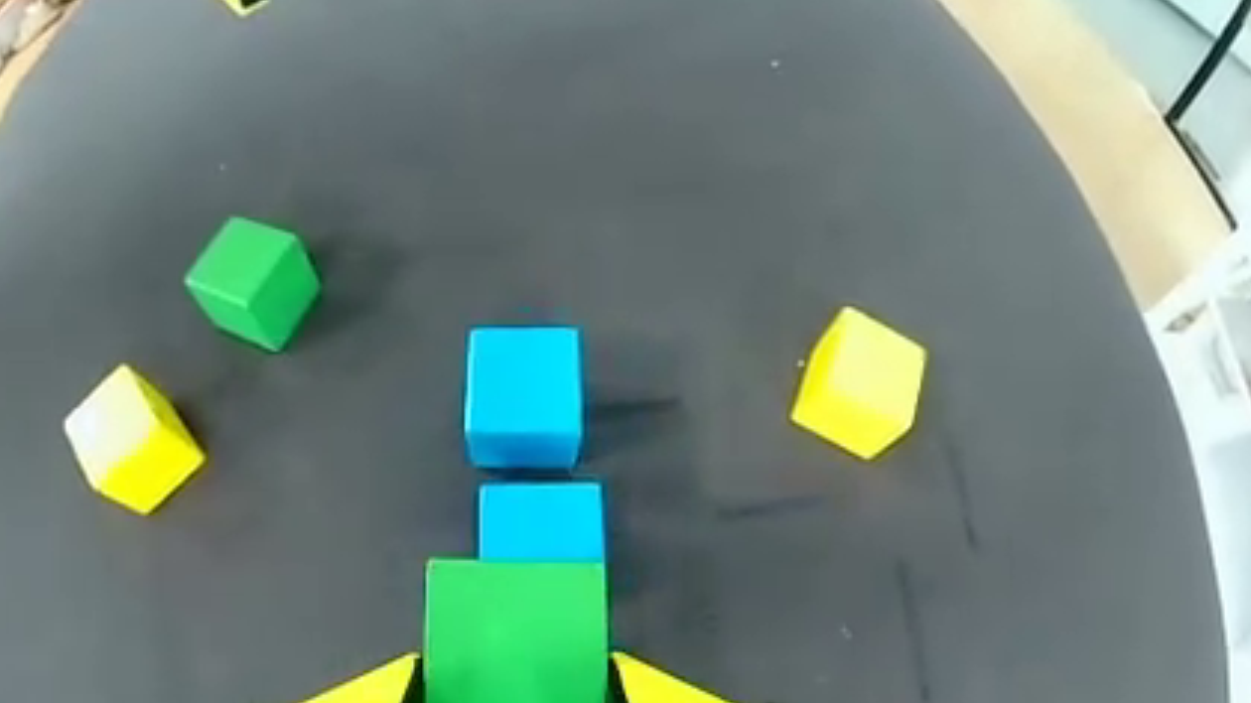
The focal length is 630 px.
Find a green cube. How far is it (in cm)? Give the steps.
Position in the image: (513, 627)
Edges: (424, 646), (606, 646)
Apparent span = 606 - 424 = 182 px
True span: about 3.1 cm
Depth = focal length * true span / apparent span = 630 * 3.1 / 182 = 10.7 cm
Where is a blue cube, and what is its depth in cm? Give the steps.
Position in the image: (522, 367)
Edges: (466, 399), (582, 399)
Apparent span = 582 - 466 = 116 px
True span: about 3.0 cm
Depth = focal length * true span / apparent span = 630 * 3.0 / 116 = 16.3 cm
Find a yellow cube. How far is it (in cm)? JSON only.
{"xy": [138, 454], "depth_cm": 16.0}
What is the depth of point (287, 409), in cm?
19.3
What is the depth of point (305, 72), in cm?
26.0
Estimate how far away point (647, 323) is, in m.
0.203
